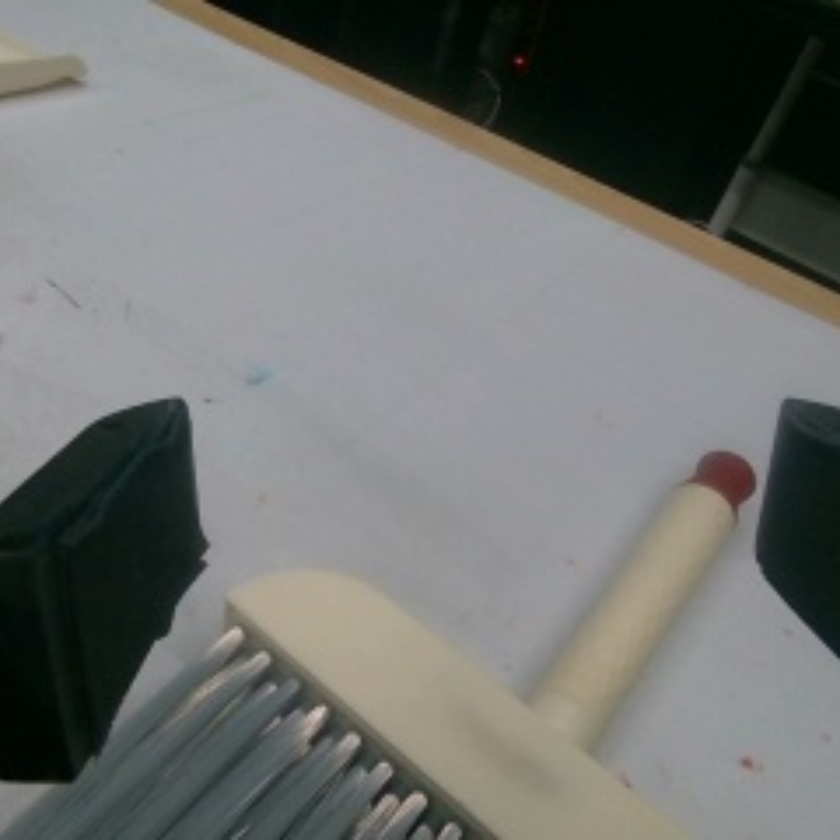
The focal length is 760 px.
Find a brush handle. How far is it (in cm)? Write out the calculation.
Position in the image: (593, 673)
Edge pixels: (618, 575), (677, 613)
Apparent span = sqrt((677 - 618)^2 + (613 - 575)^2) = 70 px
True span ≈ 2.1 cm
Depth = focal length * true span / apparent span = 760 * 2.1 / 70 = 22.8 cm
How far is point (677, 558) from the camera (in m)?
0.26
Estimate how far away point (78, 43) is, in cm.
48.8
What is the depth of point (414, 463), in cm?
26.8
